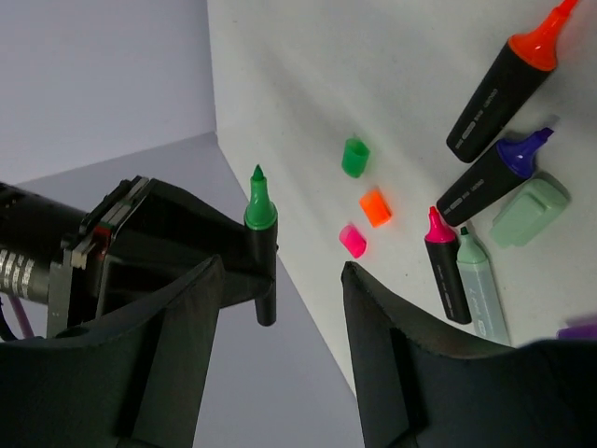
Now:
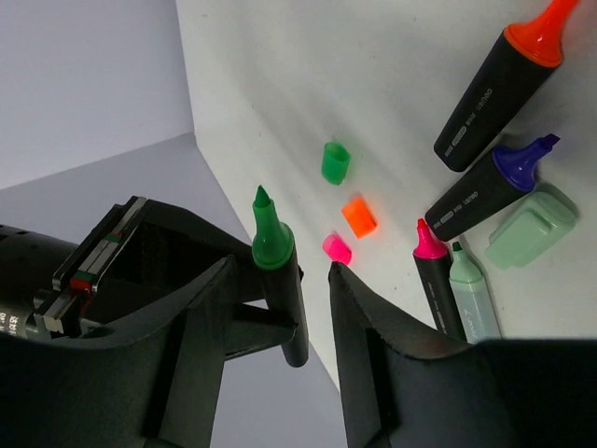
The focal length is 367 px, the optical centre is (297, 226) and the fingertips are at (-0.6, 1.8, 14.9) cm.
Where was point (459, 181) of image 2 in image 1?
[467, 171]
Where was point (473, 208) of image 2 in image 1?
[479, 194]
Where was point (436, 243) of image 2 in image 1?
[445, 228]
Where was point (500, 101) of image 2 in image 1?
[504, 99]
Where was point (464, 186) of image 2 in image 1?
[471, 175]
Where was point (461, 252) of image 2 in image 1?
[467, 236]
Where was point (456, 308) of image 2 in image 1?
[462, 288]
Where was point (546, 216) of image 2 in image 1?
[542, 199]
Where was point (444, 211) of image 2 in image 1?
[453, 198]
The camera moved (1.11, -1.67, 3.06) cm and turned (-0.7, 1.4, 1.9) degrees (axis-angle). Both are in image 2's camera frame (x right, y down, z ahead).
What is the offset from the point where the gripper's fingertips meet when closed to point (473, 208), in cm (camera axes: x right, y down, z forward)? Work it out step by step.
Same point in image 1: (479, 194)
Lens distortion: small
Without the rotation = (479, 194) rotated by (0.7, -1.4, -1.9) degrees = (467, 184)
Shift in y = 184 - 208 = -24 px
Pixels from centre = 184 - 226 = -42 px
Depth = (focal length * move down - pixels from centre * move ahead) / shift = (367 * (-1.67) - (-42) * 3.06) / (-24) = (-612.89 - (-128.52)) / (-24) = -484.37 / (-24) = 20.2 cm
Right of the camera = (x - centre x) * depth / focal length = (473 - 297) * 20.2 / 367 = 9.7 cm
Down from the camera = (y - centre y) * depth / focal length = (208 - 226) * 20.2 / 367 = -1.0 cm
Offset = (right, down, depth) - fingertips = (9.7, -1.0, 20.2) - (-0.6, 1.8, 14.9) = (10.3, -2.8, 5.3) cm
Between the fingers? no
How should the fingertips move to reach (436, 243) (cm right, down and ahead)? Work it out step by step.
Same point in image 1: (445, 228)
Lens distortion: small
Without the rotation = (445, 228) rotated by (0.7, -1.4, -1.9) degrees = (435, 219)
Shift in y = 219 - 243 = -24 px
Pixels from centre = 219 - 226 = -7 px
Depth = (focal length * move down - pixels from centre * move ahead) / shift = (367 * (-1.67) - (-7) * 3.06) / (-24) = (-612.89 - (-21.42)) / (-24) = -591.47 / (-24) = 24.6 cm
Right of the camera = (x - centre x) * depth / focal length = (436 - 297) * 24.6 / 367 = 9.3 cm
Down from the camera = (y - centre y) * depth / focal length = (243 - 226) * 24.6 / 367 = 1.1 cm
Offset = (right, down, depth) - fingertips = (9.3, 1.1, 24.6) - (-0.6, 1.8, 14.9) = (9.9, -0.7, 9.7) cm
Between the fingers? no
